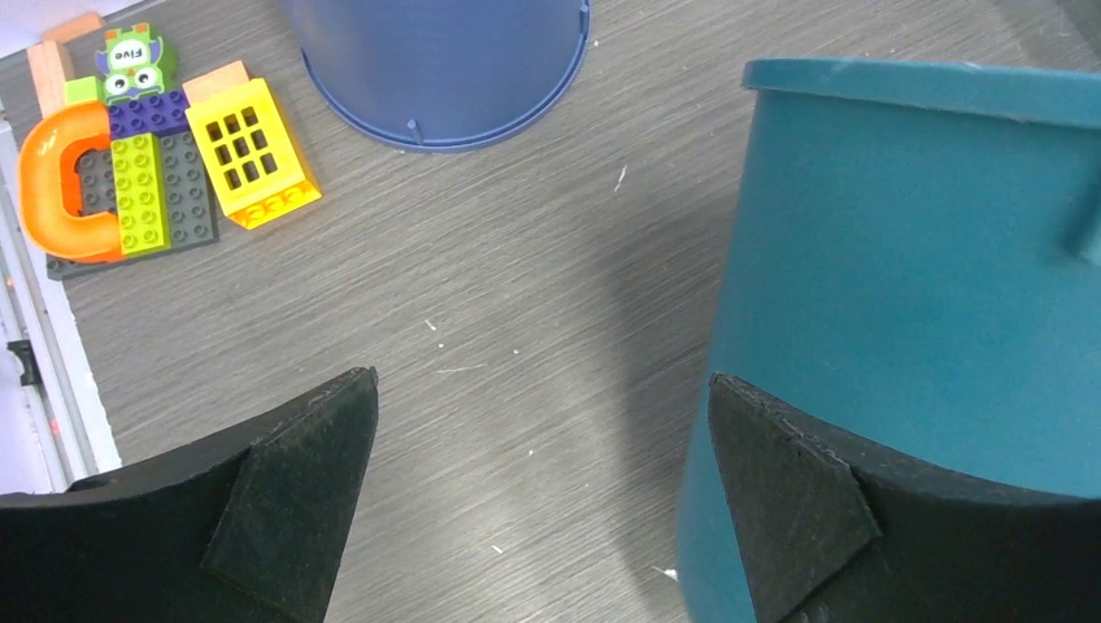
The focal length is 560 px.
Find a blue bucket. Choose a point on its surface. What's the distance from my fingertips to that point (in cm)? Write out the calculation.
Where the fingertips would meet: pixel (540, 382), depth ≈ 14.9 cm
Blue bucket: pixel (442, 72), depth ≈ 37.1 cm
Ahead = object depth - fingertip depth = 37.1 - 14.9 = 22.2 cm
Right of the fingertips ≈ -6.9 cm
Down from the fingertips ≈ -17.9 cm
Straight-line distance = sqrt(ahead^2 + right^2 + down^2) = sqrt(22.2^2 + (-6.9)^2 + (-17.9)^2) = 29.3 cm
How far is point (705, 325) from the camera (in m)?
0.417
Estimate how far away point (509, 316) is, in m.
0.420
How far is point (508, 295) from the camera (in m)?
0.424
